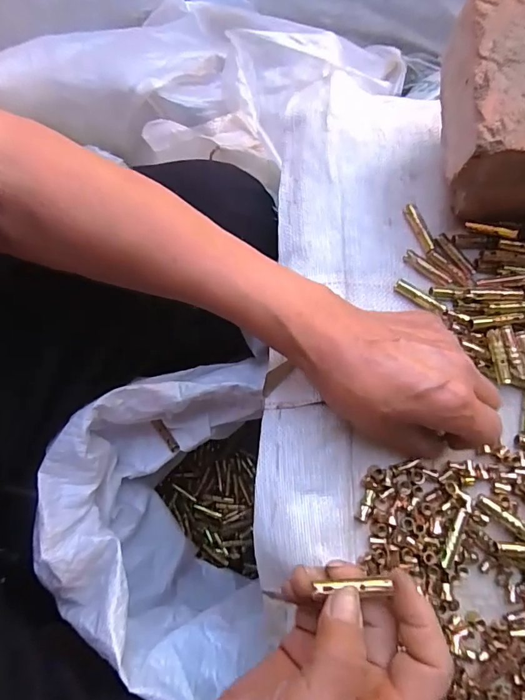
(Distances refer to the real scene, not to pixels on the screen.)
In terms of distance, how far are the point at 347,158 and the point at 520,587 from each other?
328 mm

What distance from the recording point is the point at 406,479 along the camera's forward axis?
30.7 centimetres

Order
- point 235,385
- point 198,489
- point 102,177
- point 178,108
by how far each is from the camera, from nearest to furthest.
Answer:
1. point 102,177
2. point 235,385
3. point 178,108
4. point 198,489

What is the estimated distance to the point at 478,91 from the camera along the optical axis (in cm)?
26.1

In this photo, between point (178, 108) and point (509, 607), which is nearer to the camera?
point (509, 607)

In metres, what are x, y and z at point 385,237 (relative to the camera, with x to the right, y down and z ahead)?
(0.095, -0.086, 0.349)

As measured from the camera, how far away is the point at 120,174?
0.840ft

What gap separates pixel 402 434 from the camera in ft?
0.929

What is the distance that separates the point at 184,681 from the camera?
1.121ft

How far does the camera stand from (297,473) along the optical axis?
12.17 inches

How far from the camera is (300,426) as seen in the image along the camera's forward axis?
1.042 ft

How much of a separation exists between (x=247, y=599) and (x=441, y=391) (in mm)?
328

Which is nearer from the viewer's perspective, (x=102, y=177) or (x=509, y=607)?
(x=102, y=177)

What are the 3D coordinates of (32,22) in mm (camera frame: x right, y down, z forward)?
(-344, -488, 676)

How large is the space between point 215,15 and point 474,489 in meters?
0.709

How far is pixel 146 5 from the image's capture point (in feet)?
2.179

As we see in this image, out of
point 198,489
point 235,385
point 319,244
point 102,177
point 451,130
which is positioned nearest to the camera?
point 102,177

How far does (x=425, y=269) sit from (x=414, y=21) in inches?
19.84

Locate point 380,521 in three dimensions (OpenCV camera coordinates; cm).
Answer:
(7.8, 11.4, 30.0)

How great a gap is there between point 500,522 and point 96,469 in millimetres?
310

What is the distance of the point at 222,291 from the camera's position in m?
0.257

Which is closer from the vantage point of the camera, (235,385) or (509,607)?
(509,607)

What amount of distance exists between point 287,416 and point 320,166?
19.5 cm
